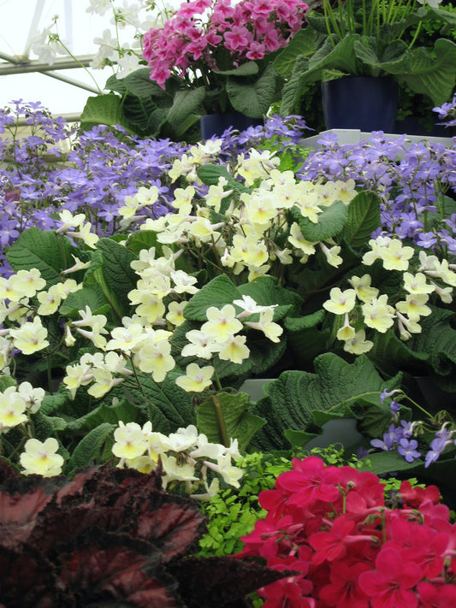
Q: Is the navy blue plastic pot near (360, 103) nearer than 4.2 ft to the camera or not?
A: No.
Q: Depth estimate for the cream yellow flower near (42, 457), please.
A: 3.4 ft.
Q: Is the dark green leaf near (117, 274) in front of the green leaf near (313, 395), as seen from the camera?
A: No.
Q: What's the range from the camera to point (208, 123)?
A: 7.1 ft.
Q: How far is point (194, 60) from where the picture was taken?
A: 7.0 ft.
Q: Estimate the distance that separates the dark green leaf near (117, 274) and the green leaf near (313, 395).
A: 1.2 ft.
